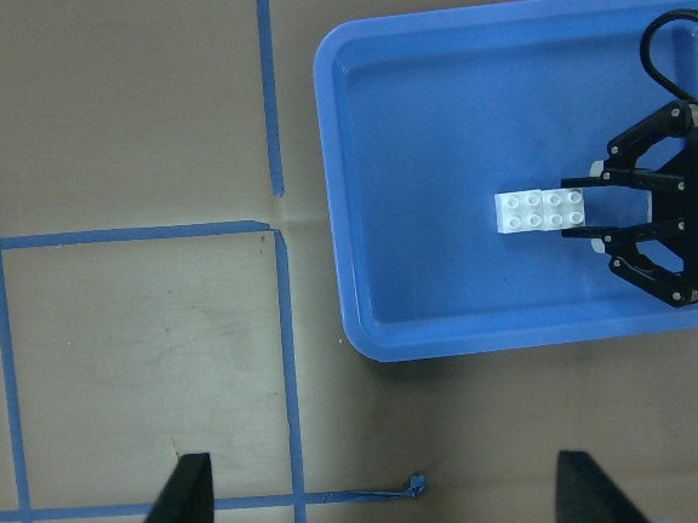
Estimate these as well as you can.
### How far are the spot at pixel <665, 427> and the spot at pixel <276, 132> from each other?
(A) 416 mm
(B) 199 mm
A

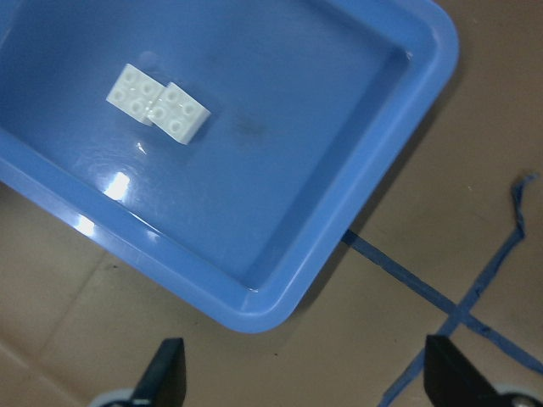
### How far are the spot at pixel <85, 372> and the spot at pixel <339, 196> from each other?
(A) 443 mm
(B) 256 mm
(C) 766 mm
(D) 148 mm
B

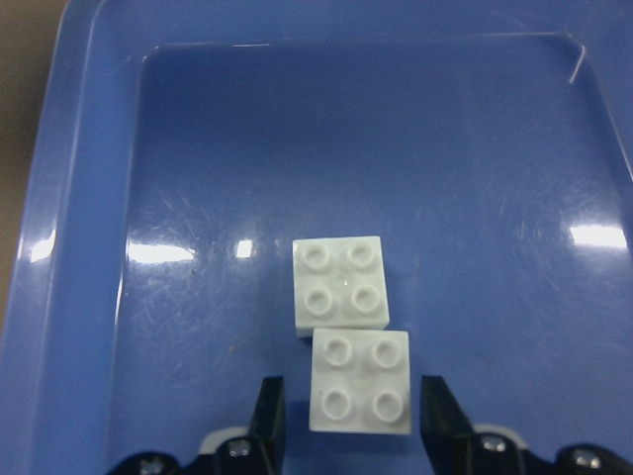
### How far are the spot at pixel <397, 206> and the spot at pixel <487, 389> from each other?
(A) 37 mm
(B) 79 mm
B

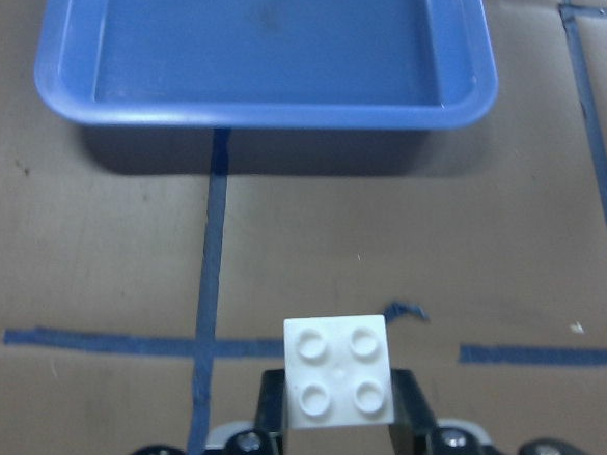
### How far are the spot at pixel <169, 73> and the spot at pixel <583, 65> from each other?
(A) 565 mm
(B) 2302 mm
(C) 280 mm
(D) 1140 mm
C

